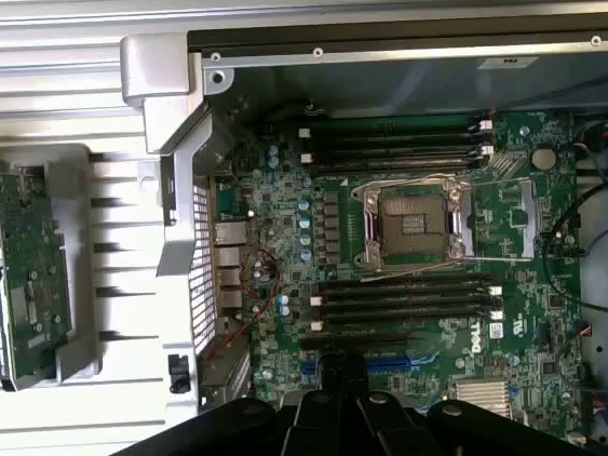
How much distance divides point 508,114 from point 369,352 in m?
0.235

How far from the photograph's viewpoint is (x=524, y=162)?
359mm

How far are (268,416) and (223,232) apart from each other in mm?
245

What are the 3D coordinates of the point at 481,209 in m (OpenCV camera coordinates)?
(0.151, -0.016, 0.360)

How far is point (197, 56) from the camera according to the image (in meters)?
0.213

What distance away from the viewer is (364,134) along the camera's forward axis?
360mm

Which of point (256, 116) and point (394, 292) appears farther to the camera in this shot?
point (394, 292)

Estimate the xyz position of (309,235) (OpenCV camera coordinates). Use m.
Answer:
(0.005, 0.006, 0.362)

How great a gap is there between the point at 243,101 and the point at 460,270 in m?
0.224

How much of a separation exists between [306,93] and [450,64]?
0.099m

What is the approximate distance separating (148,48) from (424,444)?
0.212 meters

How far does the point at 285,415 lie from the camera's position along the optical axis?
0.348ft

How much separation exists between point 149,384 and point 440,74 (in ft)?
1.112

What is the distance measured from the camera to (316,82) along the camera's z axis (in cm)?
25.7

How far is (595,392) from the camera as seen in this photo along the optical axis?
359 millimetres

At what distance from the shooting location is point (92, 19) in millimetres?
375

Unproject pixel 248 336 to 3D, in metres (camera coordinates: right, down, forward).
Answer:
(-0.047, 0.093, 0.360)

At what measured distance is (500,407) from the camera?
0.356m

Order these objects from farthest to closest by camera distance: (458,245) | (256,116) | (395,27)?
(458,245) → (256,116) → (395,27)

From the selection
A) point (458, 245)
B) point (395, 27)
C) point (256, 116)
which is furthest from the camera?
point (458, 245)

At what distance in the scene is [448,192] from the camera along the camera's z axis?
358mm

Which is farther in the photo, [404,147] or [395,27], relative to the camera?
[404,147]

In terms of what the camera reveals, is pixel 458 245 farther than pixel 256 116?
Yes
